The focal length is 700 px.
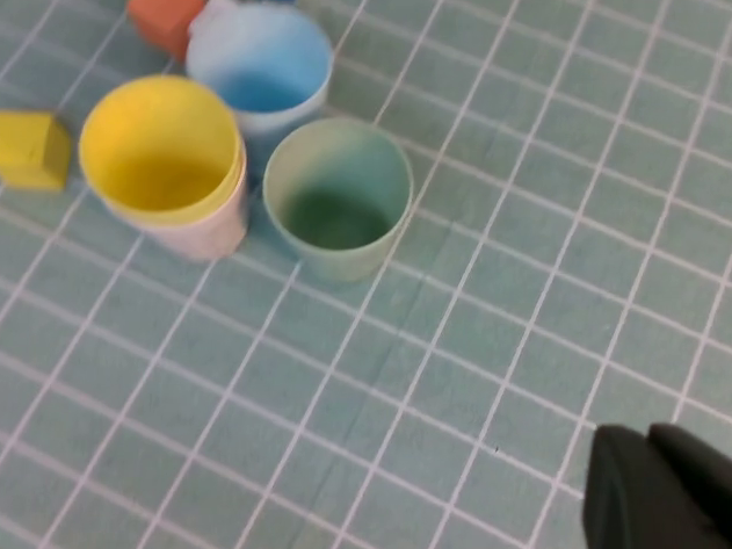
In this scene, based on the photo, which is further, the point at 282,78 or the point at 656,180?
the point at 656,180

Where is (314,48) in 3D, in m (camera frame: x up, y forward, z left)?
(0.136, 0.425, 0.031)

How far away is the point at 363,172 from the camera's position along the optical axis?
1.390ft

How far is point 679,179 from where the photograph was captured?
0.50m

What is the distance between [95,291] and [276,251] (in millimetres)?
118

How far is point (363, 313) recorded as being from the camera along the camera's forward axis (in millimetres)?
459

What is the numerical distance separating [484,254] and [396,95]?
0.442ft

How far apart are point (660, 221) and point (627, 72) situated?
11.9cm

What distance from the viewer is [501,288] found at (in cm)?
46.7

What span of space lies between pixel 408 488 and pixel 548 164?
0.793 feet

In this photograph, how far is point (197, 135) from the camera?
1.284 feet

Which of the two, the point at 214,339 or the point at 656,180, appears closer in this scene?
the point at 214,339

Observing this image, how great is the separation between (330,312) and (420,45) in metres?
0.22

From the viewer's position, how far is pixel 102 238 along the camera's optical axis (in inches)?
18.23

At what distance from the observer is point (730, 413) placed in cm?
44.6

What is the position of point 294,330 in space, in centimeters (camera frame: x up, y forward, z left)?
(-3.6, 45.3, 4.7)

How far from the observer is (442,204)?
0.48 m

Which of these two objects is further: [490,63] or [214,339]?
[490,63]

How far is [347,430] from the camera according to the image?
0.43 meters

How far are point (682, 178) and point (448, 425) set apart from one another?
0.24 meters

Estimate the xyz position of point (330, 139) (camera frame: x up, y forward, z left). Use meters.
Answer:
(0.078, 0.404, 0.021)
